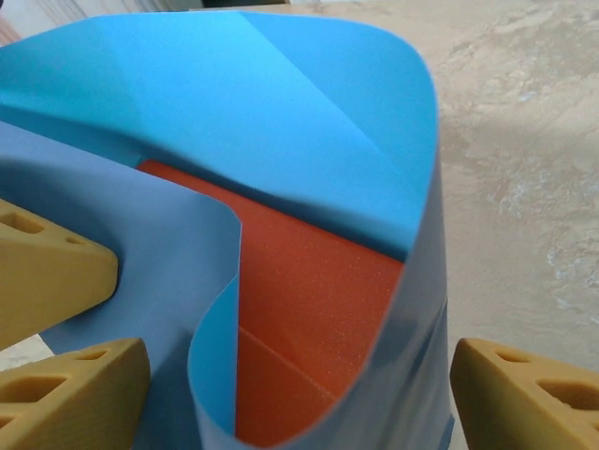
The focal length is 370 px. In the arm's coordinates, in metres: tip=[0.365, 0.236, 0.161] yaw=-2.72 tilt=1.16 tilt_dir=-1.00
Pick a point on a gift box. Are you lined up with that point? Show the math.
Gift box: pixel (309, 291)
Where the gripper would land if it went straight down: (300, 355)
Error right in the picture ≈ 0.003 m
Error up in the picture ≈ 0.016 m
Picture right, in the arm's axes = (cos(yaw), sin(yaw)) = (cos(-2.72), sin(-2.72)) = (-0.912, -0.409)
Picture up, in the arm's axes = (-sin(yaw), cos(yaw)) = (0.409, -0.912)
Move = error right × picture right + error up × picture up = 0.003 × (-0.912, -0.409) + 0.016 × (0.409, -0.912) = (0.004, -0.016) m
New position = tip + move = (0.365, 0.236) + (0.004, -0.016) = (0.369, 0.220) m
Distance to move = √(0.004² + (-0.016)²) = 0.016 m
Lined up (within 0.02 m)? 0.016 < 0.02, so yes
